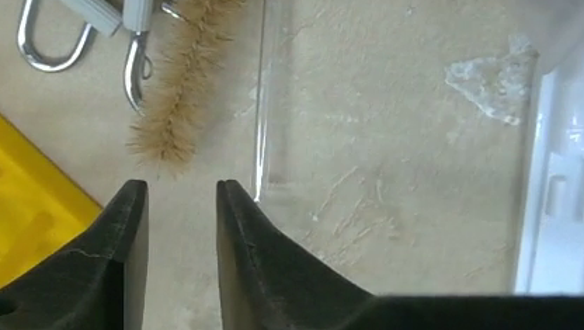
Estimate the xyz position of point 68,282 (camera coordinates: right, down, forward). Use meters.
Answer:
(-0.031, 0.017, 0.082)

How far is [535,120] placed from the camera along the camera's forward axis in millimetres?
225

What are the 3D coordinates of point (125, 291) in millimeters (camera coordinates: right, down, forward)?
(-30, 23, 107)

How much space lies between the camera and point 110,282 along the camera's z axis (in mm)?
92

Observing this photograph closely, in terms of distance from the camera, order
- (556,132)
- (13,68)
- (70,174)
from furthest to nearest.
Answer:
(70,174) → (13,68) → (556,132)

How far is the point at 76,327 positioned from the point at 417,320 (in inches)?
1.67

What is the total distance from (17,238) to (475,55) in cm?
20.4

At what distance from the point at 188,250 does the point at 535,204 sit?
5.54 inches

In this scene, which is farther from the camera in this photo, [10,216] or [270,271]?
[10,216]

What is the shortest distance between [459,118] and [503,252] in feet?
0.199

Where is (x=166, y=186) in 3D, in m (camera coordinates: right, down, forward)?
(-0.055, 0.009, 0.260)

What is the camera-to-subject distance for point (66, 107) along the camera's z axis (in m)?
0.246

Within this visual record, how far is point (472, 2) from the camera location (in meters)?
0.213

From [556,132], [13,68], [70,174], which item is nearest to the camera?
[556,132]

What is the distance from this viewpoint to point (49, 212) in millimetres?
256

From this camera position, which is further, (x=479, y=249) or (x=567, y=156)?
(x=479, y=249)

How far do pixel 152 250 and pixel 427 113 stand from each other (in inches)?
5.31

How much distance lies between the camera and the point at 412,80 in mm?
228

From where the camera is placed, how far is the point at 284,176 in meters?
0.252

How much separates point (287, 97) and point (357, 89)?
26 mm

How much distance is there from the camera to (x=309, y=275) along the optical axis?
0.090 m

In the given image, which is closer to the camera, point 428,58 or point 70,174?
point 428,58

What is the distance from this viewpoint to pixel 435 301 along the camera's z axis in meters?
0.038
